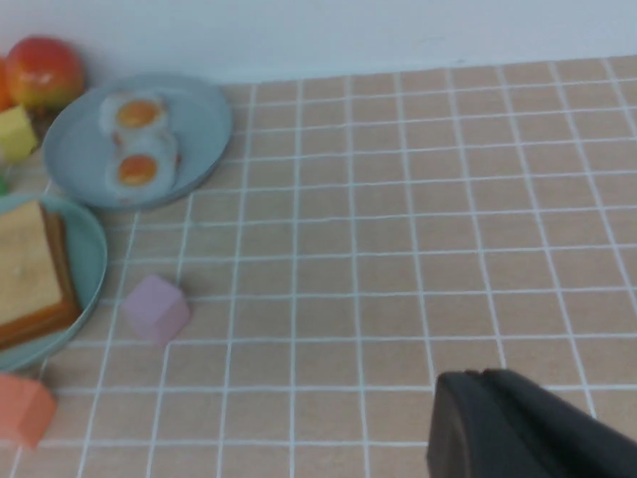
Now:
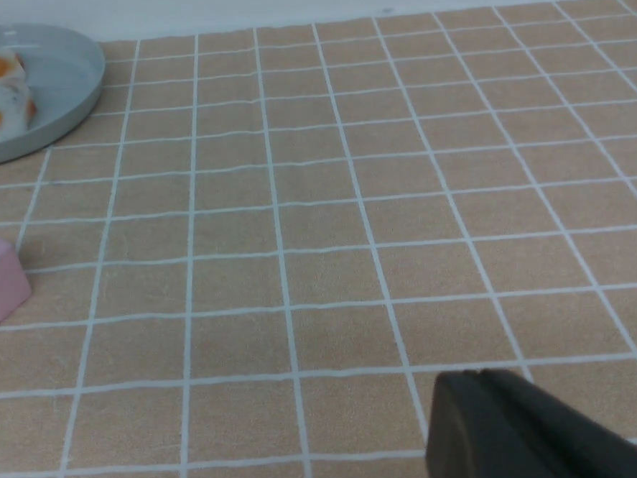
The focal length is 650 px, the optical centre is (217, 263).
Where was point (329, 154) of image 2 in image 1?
[397, 210]
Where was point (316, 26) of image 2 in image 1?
[399, 75]
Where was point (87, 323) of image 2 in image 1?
[228, 342]
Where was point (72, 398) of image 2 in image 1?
[222, 394]
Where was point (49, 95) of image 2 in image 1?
[189, 142]
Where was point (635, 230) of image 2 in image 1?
[612, 294]
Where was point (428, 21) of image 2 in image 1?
[493, 73]
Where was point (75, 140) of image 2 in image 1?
[209, 185]
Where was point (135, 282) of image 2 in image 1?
[258, 312]
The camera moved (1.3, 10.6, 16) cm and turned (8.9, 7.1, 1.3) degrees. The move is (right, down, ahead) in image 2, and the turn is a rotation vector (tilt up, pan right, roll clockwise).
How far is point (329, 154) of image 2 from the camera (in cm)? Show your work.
Match in image 1: (397, 210)
Lens distortion: small
Without the rotation = (397, 210) rotated by (-8.9, -7.1, -1.3) degrees = (312, 308)
Parallax in y = 308 - 154 = 154 px
Pixels from centre = 308 - 263 = 45 px
Depth = (focal length · move down - pixels from centre · move ahead) / parallax = (650 · 10.6 - 45 · 16) / 154 = (6890 - 720) / 154 = 6170 / 154 = 40.1 cm
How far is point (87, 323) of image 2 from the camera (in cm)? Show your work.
Match in image 1: (228, 342)
Lens distortion: small
Without the rotation = (228, 342) rotated by (-8.9, -7.1, -1.3) degrees = (149, 449)
Parallax in y = 449 - 323 = 126 px
Pixels from centre = 449 - 263 = 186 px
Depth = (focal length · move down - pixels from centre · move ahead) / parallax = (650 · 10.6 - 186 · 16) / 126 = (6890 - 2976) / 126 = 3914 / 126 = 31.1 cm
